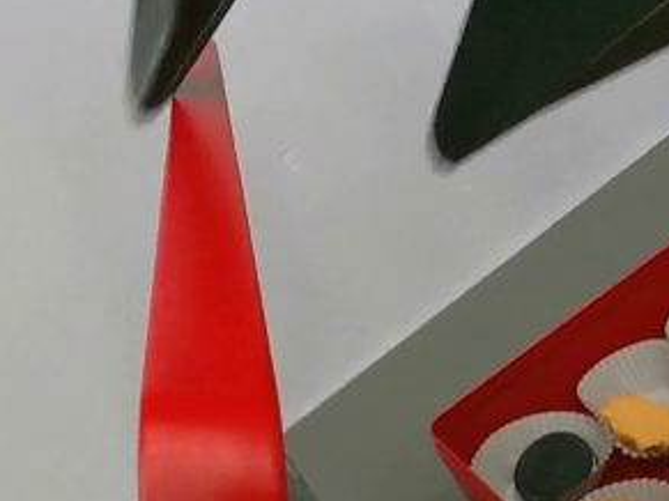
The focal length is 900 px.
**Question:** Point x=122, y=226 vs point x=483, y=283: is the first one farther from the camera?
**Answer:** No.

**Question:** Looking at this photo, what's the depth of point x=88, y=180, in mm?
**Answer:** 596 millimeters.

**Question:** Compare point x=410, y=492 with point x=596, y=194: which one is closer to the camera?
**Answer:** Point x=410, y=492.

